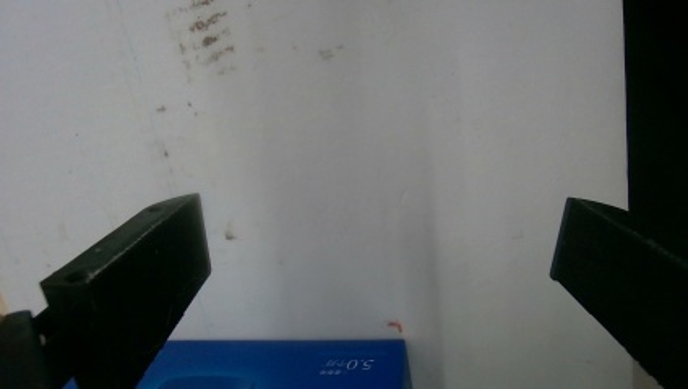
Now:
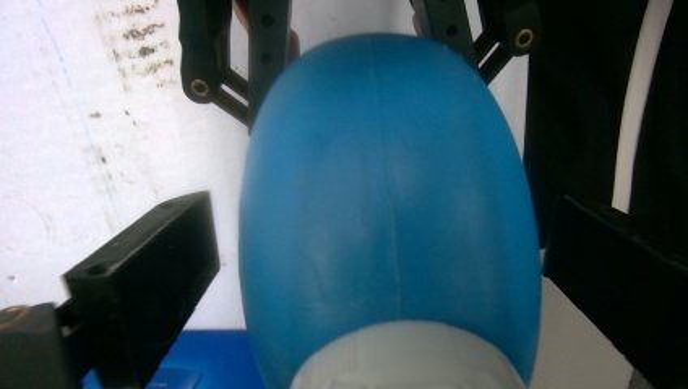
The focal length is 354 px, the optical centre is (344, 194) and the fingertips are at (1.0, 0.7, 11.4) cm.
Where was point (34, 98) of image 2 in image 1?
[110, 98]
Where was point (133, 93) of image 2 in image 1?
[196, 83]
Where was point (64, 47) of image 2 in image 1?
[137, 47]
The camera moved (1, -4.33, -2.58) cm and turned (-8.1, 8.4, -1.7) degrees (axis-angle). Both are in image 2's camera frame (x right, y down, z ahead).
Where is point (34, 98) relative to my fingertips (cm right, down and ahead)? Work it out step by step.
Same point in image 1: (110, 98)
Lens distortion: small
With the camera's turn undone = (110, 98) rotated by (8.1, -8.4, 1.7) degrees = (14, 16)
Parallax in y = 16 - 98 = -82 px
Pixels from centre = 16 - 194 = -178 px
Depth = (focal length * move down - pixels from centre * move ahead) / parallax = (354 * (-4.33) - (-178) * (-2.58)) / (-82) = (-1532.82 - 459.24) / (-82) = -1992.06 / (-82) = 24.3 cm
Right of the camera ≈ -21.5 cm
Down from the camera ≈ -6.7 cm
From the fingertips = (right, down, depth) - fingertips = (-21.5, -6.7, 24.3) - (1.0, 0.7, 11.4) = (-22.5, -7.4, 12.9) cm
Between the fingers? no
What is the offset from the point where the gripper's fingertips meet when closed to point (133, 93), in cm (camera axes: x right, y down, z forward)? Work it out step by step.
Same point in image 1: (196, 83)
Lens distortion: small
With the camera's turn undone = (196, 83) rotated by (8.1, -8.4, 1.7) degrees = (124, 7)
Parallax in y = 7 - 93 = -86 px
Pixels from centre = 7 - 194 = -187 px
Depth = (focal length * move down - pixels from centre * move ahead) / parallax = (354 * (-4.33) - (-187) * (-2.58)) / (-86) = (-1532.82 - 482.46) / (-86) = -2015.28 / (-86) = 23.4 cm
Right of the camera ≈ -14.1 cm
Down from the camera ≈ -6.8 cm
From the fingertips = (right, down, depth) - fingertips = (-14.1, -6.8, 23.4) - (1.0, 0.7, 11.4) = (-15.1, -7.5, 12.0) cm
Between the fingers? no
